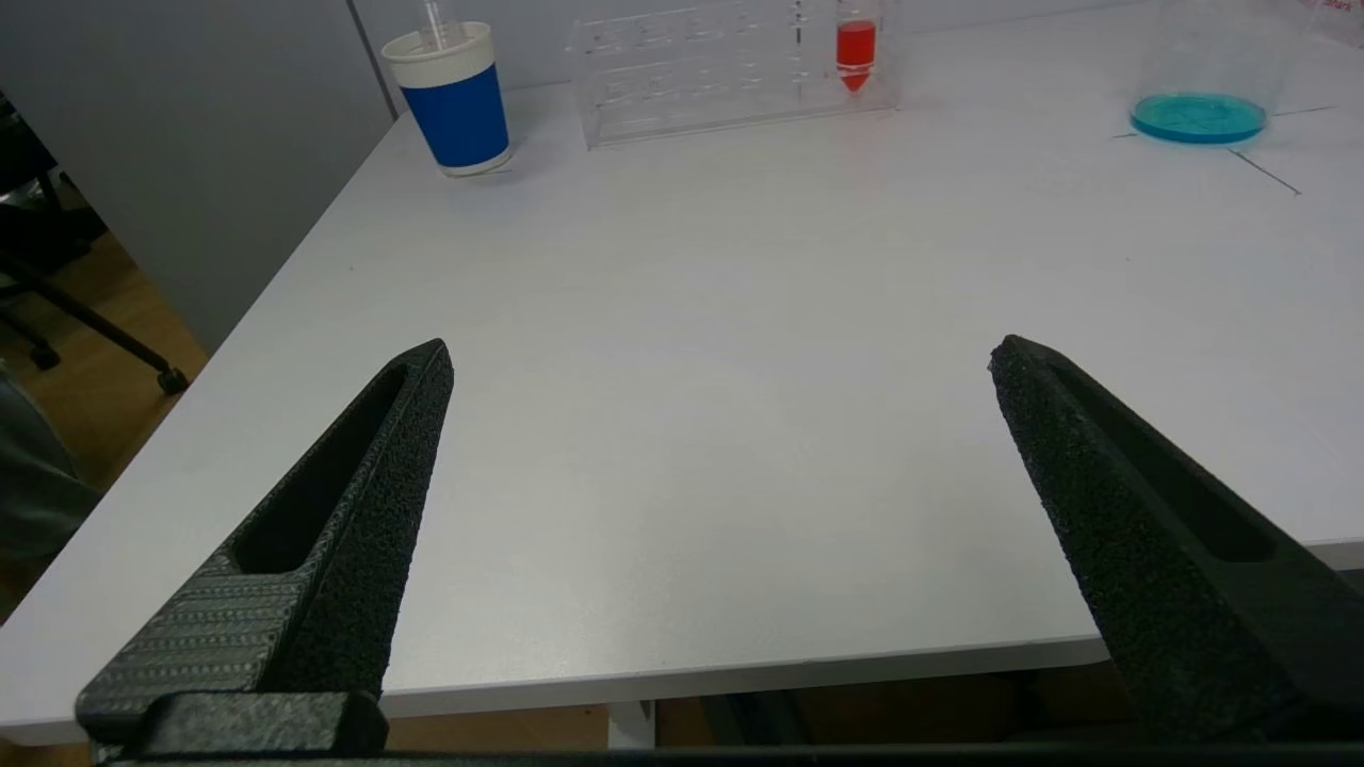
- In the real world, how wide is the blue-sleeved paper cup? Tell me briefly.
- The true width of the blue-sleeved paper cup is 2.6 inches.
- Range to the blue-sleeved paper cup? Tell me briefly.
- Seen from the camera, the blue-sleeved paper cup lies at a depth of 18.9 inches.
